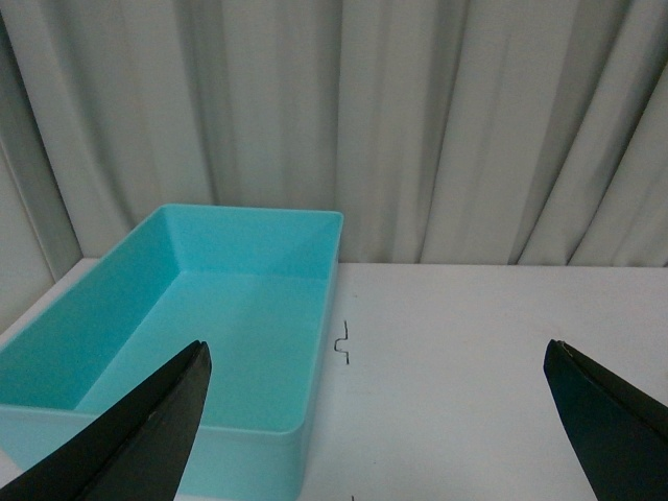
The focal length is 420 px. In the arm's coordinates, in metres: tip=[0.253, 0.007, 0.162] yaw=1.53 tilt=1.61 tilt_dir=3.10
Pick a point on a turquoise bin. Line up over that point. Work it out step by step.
Turquoise bin: pixel (209, 314)
Going straight down, the gripper lands: below the image
Gap right in the image ≈ -0.155 m
Gap up in the image ≈ 0.341 m
Image right, in the arm's axes = (cos(yaw), sin(yaw)) = (cos(1.53), sin(1.53)) = (0.041, 0.999)
Image up, in the arm's axes = (-sin(yaw), cos(yaw)) = (-0.999, 0.041)
Move = gap right · image right + gap up · image up = -0.155 · (0.041, 0.999) + 0.341 · (-0.999, 0.041) = (-0.347, -0.141) m
New position = tip + move = (0.253, 0.007) + (-0.347, -0.141) = (-0.094, -0.134) m
Length of the move = √((-0.347)² + (-0.141)²) = 0.375 m
Lined up before the move (within 0.02 m)? 0.375 ≥ 0.02, so no
